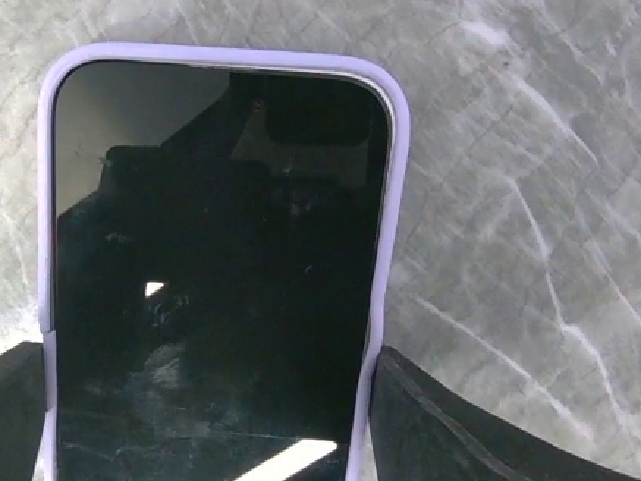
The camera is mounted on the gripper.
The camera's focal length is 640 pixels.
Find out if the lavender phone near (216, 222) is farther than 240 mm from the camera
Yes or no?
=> no
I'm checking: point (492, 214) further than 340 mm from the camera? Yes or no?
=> no
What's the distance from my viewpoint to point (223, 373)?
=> 141 mm
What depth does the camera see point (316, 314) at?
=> 141 mm
